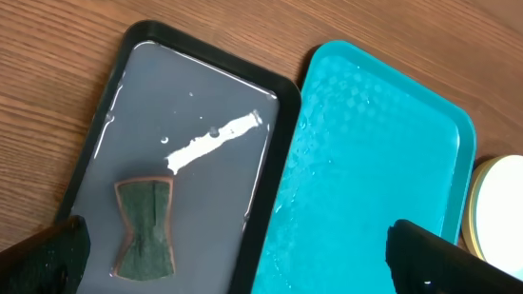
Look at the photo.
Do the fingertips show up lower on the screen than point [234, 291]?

no

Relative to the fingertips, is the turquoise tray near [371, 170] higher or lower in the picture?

higher

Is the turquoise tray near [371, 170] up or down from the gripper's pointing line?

down

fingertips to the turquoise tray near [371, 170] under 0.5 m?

yes

